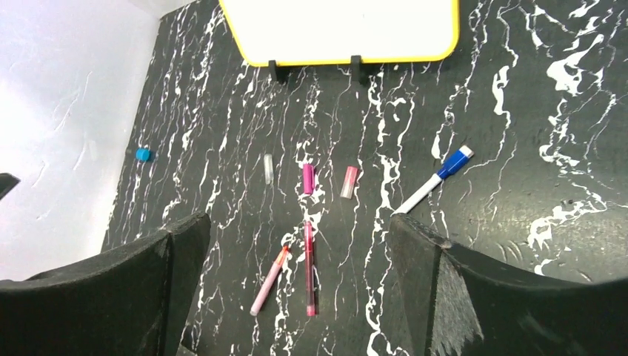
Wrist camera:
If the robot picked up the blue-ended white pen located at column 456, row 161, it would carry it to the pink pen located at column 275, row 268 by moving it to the left in the frame.
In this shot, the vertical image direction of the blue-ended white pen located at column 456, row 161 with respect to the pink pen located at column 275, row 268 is up.
